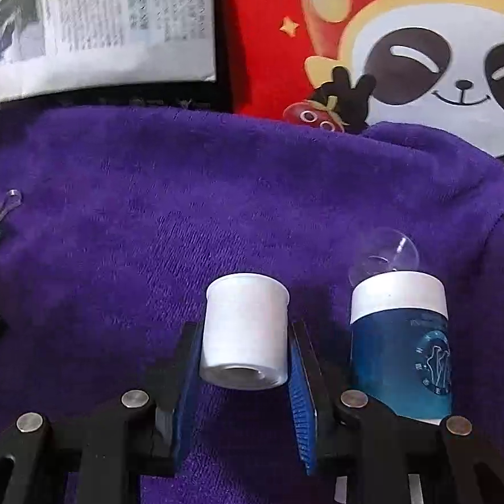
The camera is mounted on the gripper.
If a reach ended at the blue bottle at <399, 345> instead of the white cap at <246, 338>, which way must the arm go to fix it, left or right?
left
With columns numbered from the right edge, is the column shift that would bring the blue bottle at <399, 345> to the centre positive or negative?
positive
